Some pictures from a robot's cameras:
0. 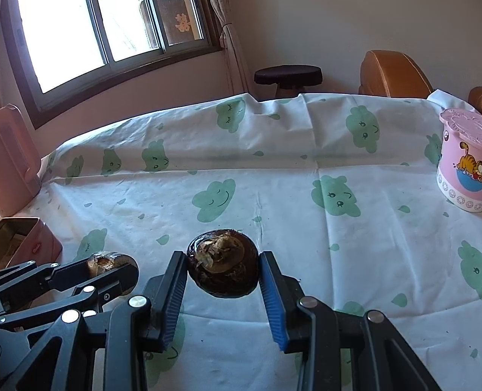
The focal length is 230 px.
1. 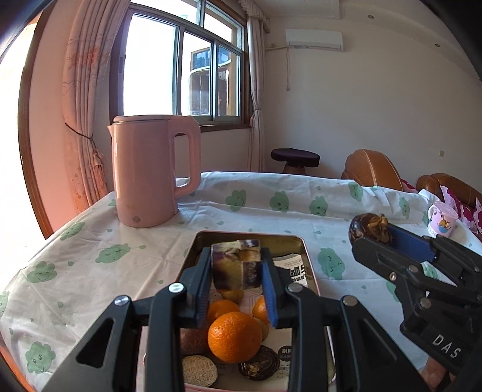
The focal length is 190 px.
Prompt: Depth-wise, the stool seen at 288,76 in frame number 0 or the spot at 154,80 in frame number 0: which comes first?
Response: It's the spot at 154,80 in frame number 0.

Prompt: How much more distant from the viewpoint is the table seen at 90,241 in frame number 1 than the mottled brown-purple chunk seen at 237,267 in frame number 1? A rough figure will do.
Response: My estimate is 16 cm.

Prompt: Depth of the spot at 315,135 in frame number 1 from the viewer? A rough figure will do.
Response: Around 218 cm.

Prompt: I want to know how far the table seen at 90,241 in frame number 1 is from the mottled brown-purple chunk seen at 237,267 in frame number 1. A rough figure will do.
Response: It comes to 32 cm.

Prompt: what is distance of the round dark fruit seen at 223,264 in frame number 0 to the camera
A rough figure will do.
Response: About 10 cm from the camera.

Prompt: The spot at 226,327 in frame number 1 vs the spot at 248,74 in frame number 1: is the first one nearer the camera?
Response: yep

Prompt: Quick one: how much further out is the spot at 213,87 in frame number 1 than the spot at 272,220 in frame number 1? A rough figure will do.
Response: Depth difference is 118 cm.

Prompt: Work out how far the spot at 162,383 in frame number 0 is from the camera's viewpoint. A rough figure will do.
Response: It's about 10 cm away.

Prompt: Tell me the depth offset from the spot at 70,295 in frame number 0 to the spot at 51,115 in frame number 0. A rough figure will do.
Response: The gap is 68 cm.

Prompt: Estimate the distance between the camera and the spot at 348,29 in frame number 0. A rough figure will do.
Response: It's 156 cm away.

